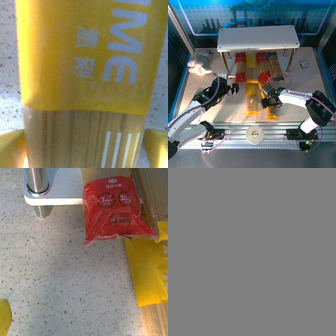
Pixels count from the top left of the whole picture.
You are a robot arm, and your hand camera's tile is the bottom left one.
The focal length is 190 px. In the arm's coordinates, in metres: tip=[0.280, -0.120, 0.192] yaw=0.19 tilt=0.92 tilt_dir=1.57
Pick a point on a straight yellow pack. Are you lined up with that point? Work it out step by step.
Straight yellow pack: pixel (158, 285)
Going straight down, the gripper lands at: (71, 319)
Error right in the picture ~ 0.117 m
Error up in the picture ~ 0.046 m
Picture right, in the arm's axes = (cos(yaw), sin(yaw)) = (cos(0.19), sin(0.19)) = (0.982, 0.189)
Picture up, in the arm's axes = (-sin(yaw), cos(yaw)) = (-0.189, 0.982)
Move = error right * picture right + error up * picture up = 0.117 * (0.982, 0.189) + 0.046 * (-0.189, 0.982) = (0.106, 0.067) m
Goal = tip + move = (0.280, -0.120) + (0.106, 0.067) = (0.386, -0.053) m
Distance to move = sqrt(0.106**2 + 0.067**2) = 0.125 m
Lined up (within 0.02 m)? 0.125 >= 0.02, so no
